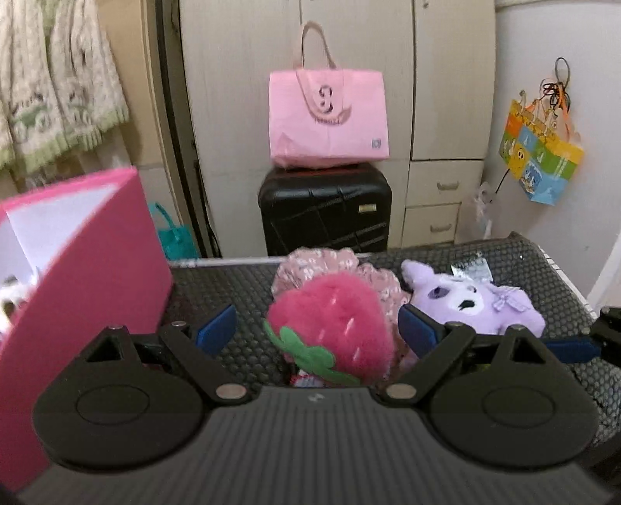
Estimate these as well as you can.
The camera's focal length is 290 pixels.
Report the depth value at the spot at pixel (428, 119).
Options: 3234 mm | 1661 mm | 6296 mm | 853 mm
853 mm
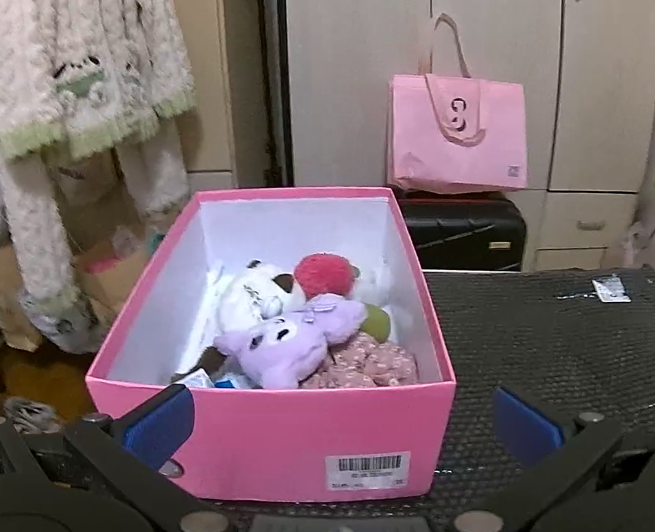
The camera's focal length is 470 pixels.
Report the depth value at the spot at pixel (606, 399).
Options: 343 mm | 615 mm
343 mm
